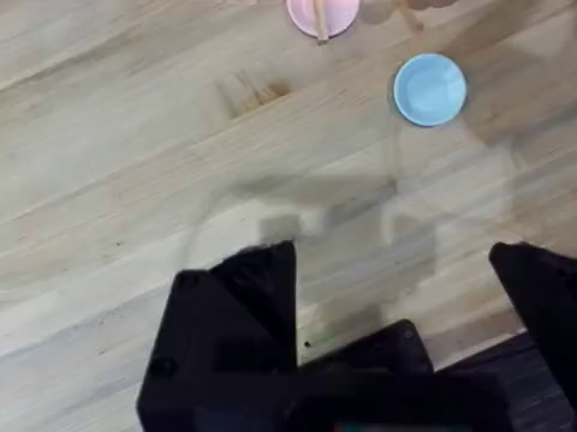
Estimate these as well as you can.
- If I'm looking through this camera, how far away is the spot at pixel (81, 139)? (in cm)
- 49.7 centimetres
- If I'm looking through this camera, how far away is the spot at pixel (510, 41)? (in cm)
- 48.9 centimetres
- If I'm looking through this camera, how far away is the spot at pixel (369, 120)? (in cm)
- 49.3 centimetres
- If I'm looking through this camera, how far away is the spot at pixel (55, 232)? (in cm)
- 50.0 centimetres
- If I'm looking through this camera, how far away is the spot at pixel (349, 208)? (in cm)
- 49.6 centimetres
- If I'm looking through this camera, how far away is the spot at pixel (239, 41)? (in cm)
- 49.2 centimetres
